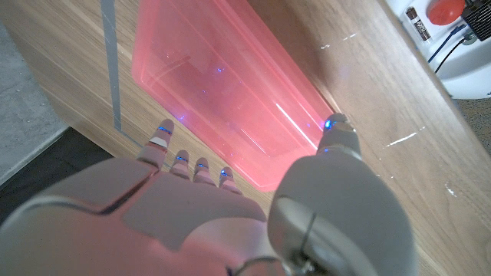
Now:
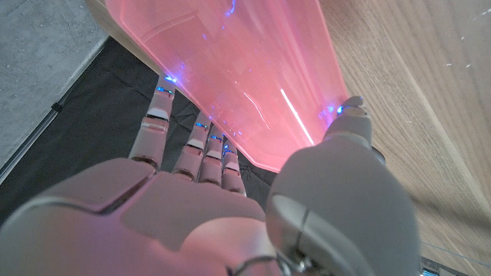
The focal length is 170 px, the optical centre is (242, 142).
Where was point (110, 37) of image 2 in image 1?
[70, 128]
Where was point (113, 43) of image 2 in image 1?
[72, 133]
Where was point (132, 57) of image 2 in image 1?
[93, 145]
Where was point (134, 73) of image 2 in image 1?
[93, 161]
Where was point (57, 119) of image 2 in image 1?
out of view
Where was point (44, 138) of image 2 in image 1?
out of view
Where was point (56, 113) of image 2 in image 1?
out of view
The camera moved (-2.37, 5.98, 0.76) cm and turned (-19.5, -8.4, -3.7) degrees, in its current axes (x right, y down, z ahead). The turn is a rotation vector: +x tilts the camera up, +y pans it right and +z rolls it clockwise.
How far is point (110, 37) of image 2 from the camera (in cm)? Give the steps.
Same point in image 1: (70, 128)
Lens distortion: small, but non-square pixels can throw off triangulation
Depth by eye ≈ 67.0 cm
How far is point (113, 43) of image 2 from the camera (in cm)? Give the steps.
Same point in image 1: (72, 133)
Lens distortion: small, but non-square pixels can throw off triangulation
Depth by eye ≈ 67.4 cm
